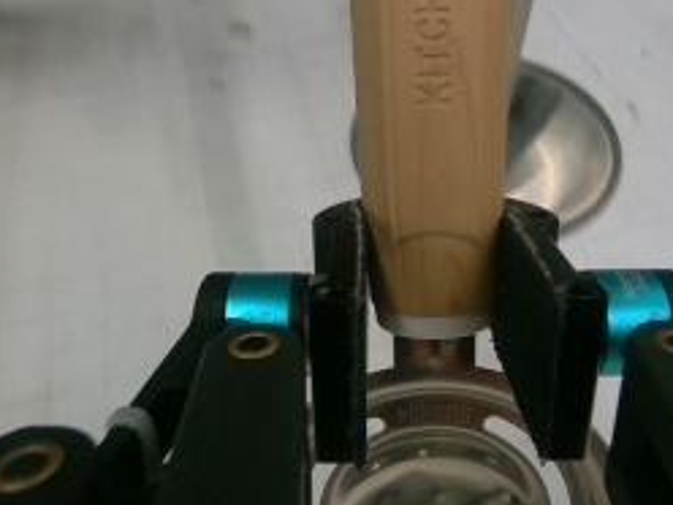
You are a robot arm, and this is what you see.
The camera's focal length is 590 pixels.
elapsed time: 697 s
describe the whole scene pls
A black two-jaw gripper with shiny teal parts is closed around a wooden handle with stamped lettering. The handle joins a round metal piece with slots near the bottom of the view. A shiny, rounded metal object sits behind the handle on a whitish, slightly marked surface.
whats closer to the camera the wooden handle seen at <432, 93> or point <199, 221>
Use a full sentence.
Weighing the wooden handle seen at <432, 93> against point <199, 221> for camera distance, the nearer is the wooden handle seen at <432, 93>.
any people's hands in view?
No, there are no human hands in view.
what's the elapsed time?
The elapsed time is 697 s.
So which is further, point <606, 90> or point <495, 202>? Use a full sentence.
Given point <606, 90> and point <495, 202>, the farther one from the lens is point <606, 90>.
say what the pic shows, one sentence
A black gripper is holding a light wooden handle attached to a metal kitchen tool, above a pale surface.
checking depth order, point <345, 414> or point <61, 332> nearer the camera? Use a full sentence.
In this photo, of point <345, 414> and point <61, 332>, the one closer to the camera is point <345, 414>.
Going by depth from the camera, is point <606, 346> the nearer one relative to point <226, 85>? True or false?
True.
